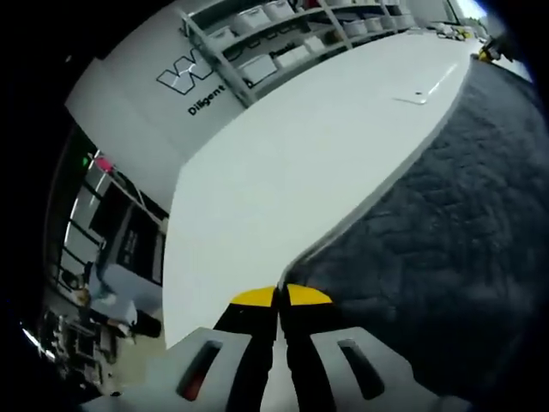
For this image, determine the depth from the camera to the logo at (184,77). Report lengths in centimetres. 175.8
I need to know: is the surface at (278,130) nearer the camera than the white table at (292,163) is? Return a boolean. false
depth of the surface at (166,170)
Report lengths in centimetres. 218.4
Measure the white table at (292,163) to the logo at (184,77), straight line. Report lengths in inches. 101.5
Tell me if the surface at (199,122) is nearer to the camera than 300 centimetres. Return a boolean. true
